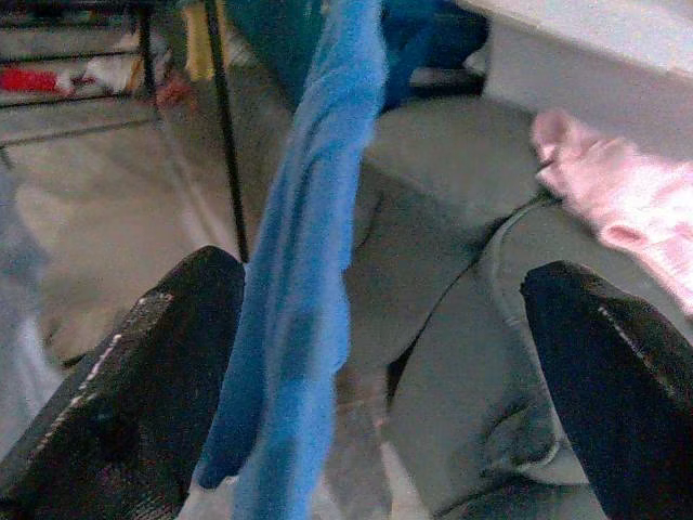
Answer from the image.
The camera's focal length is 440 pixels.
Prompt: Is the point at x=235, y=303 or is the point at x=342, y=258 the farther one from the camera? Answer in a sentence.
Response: It's the point at x=342, y=258.

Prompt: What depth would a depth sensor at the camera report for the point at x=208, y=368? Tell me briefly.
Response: 7.8 centimetres from the camera.

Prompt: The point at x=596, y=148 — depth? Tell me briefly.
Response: Roughly 45.2 centimetres.

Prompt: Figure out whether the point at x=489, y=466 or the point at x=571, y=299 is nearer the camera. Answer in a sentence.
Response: That's the point at x=571, y=299.

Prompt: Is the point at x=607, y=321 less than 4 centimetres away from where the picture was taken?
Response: Nope.

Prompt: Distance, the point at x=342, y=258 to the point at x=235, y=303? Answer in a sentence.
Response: I get 3.5 centimetres.

